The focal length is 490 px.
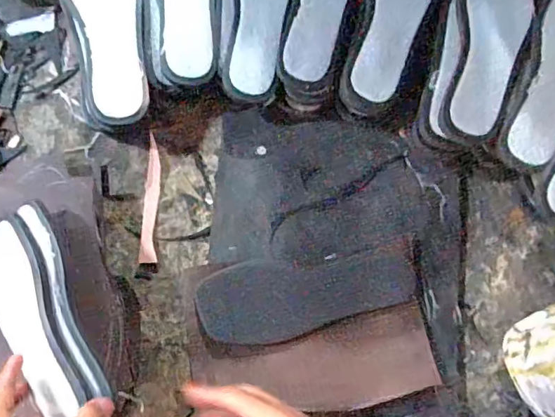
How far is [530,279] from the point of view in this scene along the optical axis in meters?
0.591

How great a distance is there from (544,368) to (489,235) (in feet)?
0.572

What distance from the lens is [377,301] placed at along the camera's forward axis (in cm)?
56.0

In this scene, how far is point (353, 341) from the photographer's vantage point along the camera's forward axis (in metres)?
0.549

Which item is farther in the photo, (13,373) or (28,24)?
(28,24)

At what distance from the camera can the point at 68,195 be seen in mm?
518

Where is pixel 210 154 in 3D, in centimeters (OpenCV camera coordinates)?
(-8.6, -6.6, 60.5)

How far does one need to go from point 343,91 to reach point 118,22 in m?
0.268

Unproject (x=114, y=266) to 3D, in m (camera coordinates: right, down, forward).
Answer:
(-0.193, 0.069, 0.551)

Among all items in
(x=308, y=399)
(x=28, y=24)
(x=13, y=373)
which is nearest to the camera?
(x=13, y=373)

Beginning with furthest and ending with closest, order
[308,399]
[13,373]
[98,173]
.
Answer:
[98,173]
[308,399]
[13,373]

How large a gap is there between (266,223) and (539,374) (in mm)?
316

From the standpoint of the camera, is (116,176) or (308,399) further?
(116,176)

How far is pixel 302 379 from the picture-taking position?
529 mm

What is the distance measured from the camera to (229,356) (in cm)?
51.9

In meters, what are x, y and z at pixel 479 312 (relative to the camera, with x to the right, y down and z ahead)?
(0.230, 0.122, 0.581)

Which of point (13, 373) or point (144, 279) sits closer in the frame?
point (13, 373)

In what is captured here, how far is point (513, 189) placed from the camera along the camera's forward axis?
593mm

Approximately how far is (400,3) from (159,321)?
0.466 metres

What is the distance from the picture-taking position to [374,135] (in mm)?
591

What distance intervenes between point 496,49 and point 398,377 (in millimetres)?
386

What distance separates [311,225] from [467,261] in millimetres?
187

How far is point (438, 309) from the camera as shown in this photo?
22.40 inches
